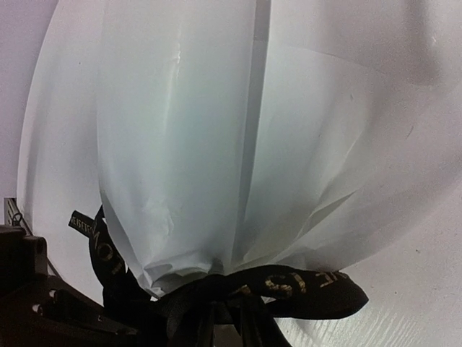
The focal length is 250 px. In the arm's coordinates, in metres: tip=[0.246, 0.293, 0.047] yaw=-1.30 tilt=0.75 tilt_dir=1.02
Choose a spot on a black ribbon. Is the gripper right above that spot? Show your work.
Black ribbon: pixel (244, 287)
Going straight down, the gripper lands at: (276, 265)
Error right in the picture: about 0.007 m, after correcting for the viewing angle (in raw pixels, the point is left of the landing spot)
Error up in the picture: about 0.007 m, after correcting for the viewing angle (in raw pixels, the point is below the landing spot)
Picture right, in the arm's axes = (cos(yaw), sin(yaw)) = (cos(-1.30), sin(-1.30)) = (0.267, -0.964)
Picture up, in the arm's axes = (-sin(yaw), cos(yaw)) = (0.964, 0.267)
Move = error right * picture right + error up * picture up = 0.007 * (0.267, -0.964) + 0.007 * (0.964, 0.267) = (0.009, -0.005) m
Goal = tip + move = (0.246, 0.293) + (0.009, -0.005) = (0.255, 0.288) m
Length of the move = sqrt(0.009^2 + (-0.005)^2) = 0.010 m
Lined up (within 0.02 m)? 0.010 < 0.02, so yes
